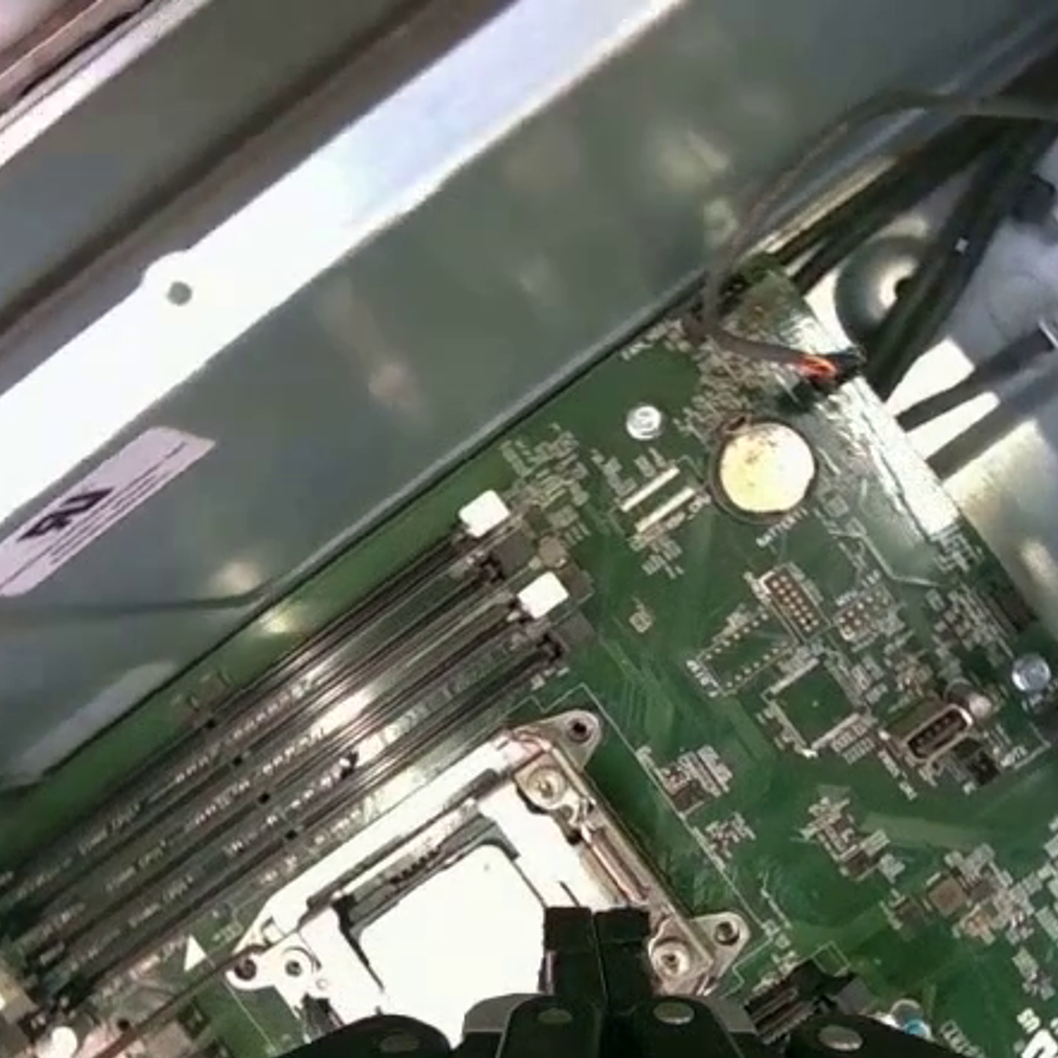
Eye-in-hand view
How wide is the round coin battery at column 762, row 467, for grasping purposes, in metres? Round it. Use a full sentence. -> The round coin battery at column 762, row 467 measures 0.02 metres across.
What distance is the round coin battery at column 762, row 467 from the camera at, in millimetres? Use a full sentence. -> Measured from the camera, the round coin battery at column 762, row 467 is 203 millimetres away.
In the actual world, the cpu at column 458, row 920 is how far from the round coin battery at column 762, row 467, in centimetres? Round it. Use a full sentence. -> The straight-line distance between the cpu at column 458, row 920 and the round coin battery at column 762, row 467 is 12 centimetres.
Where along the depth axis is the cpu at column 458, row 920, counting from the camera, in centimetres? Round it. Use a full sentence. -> The cpu at column 458, row 920 sits 21 centimetres from the camera.
